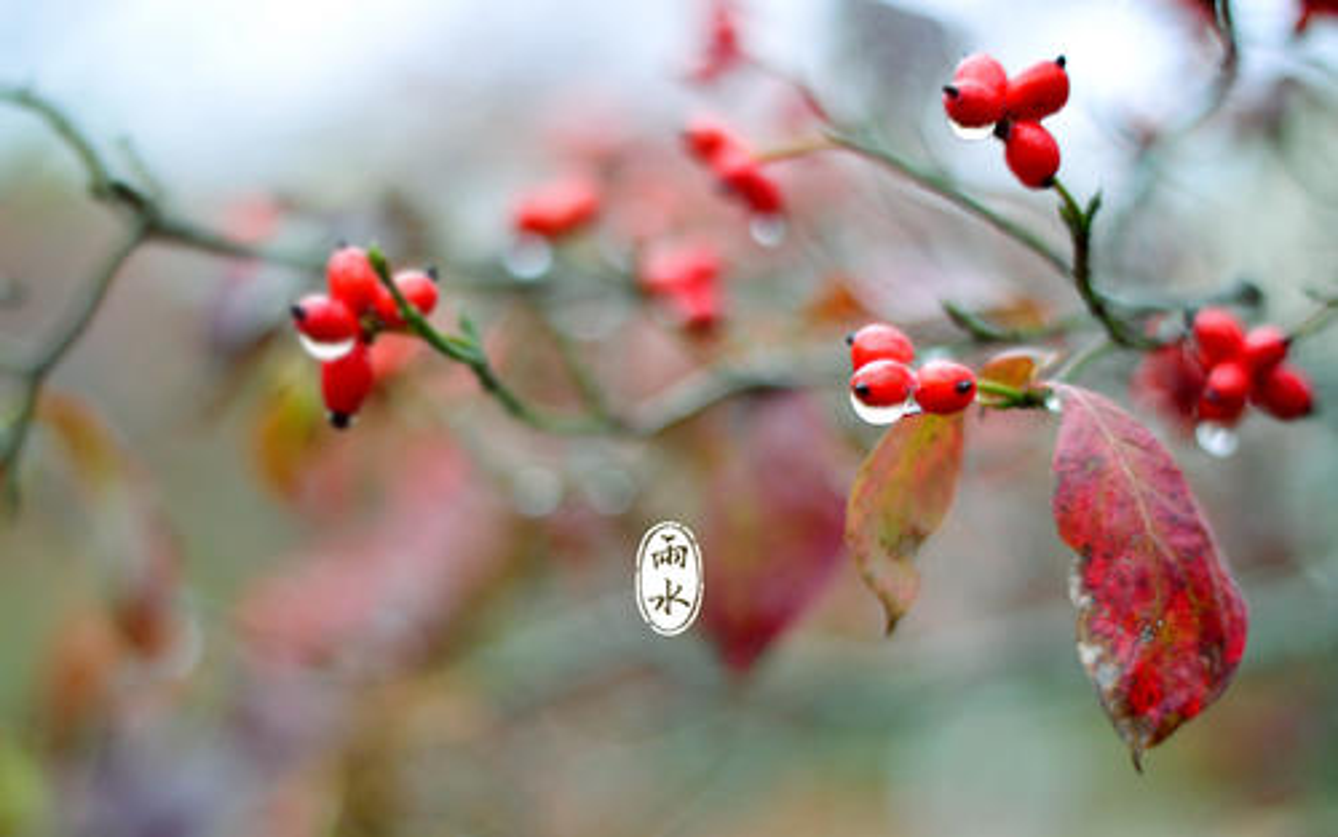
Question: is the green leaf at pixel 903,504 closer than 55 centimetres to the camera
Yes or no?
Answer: yes

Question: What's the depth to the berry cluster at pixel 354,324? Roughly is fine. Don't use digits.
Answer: twenty-four centimetres

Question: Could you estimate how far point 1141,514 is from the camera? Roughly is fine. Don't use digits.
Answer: twenty-one centimetres

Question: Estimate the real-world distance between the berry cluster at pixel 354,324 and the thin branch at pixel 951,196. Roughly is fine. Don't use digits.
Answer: nine centimetres

